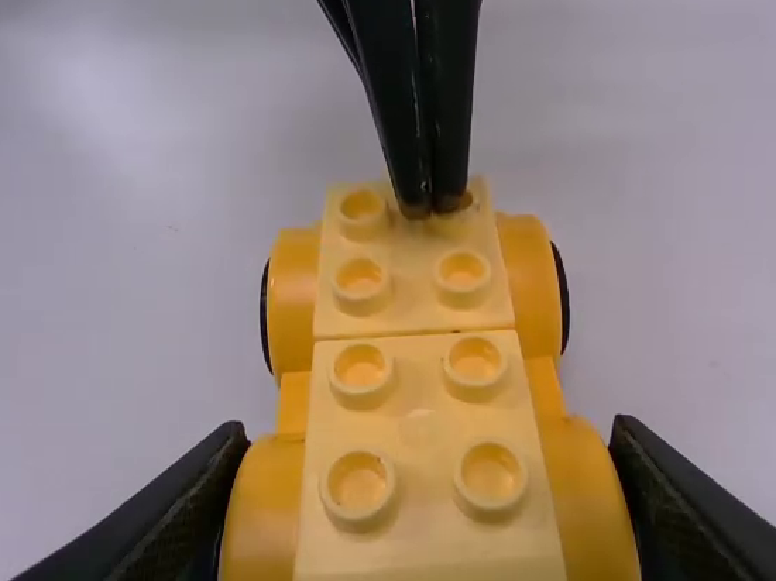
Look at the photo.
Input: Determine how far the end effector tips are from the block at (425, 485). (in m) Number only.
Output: 0.026
